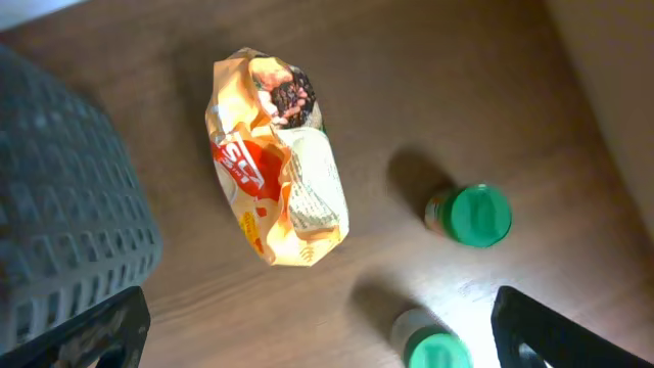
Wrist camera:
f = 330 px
For a 20 cm opening, is the packet narrow enough? Yes.
For a 10 cm opening, is the green-lidded jar located at x=468, y=211 narrow enough? Yes.
which is larger the packet or the green-lidded jar located at x=468, y=211 packet
Which is farther away in this picture, the green-lidded jar located at x=468, y=211 or the packet? green-lidded jar
